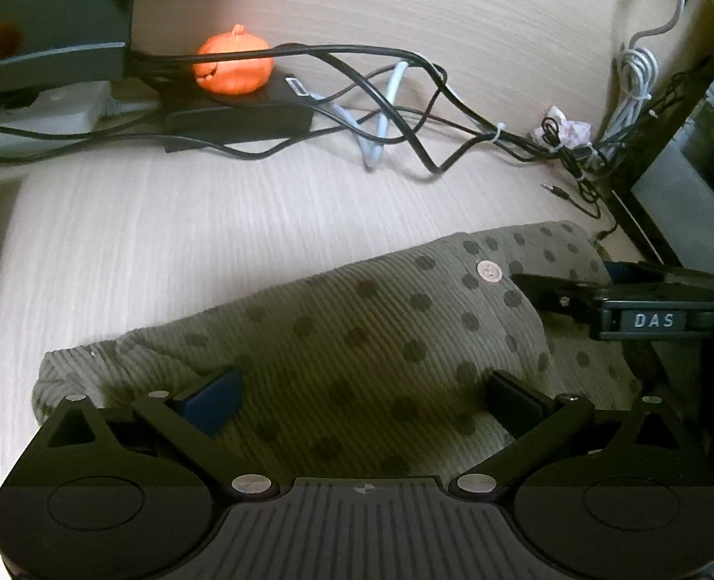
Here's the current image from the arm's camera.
Tell me the distance between the folded olive polka-dot garment at <363, 331> and the surface at <529, 565>. roughly 11.6 cm
Can you estimate how far the surface at <649, 58> is from the surface at <446, 310>? roughly 39.3 cm
The folded olive polka-dot garment at <363, 331>: less than 25 cm from camera? Reply YES or NO. YES
How far away from the viewer does the surface at <529, 565> sit? roughly 4.0 cm
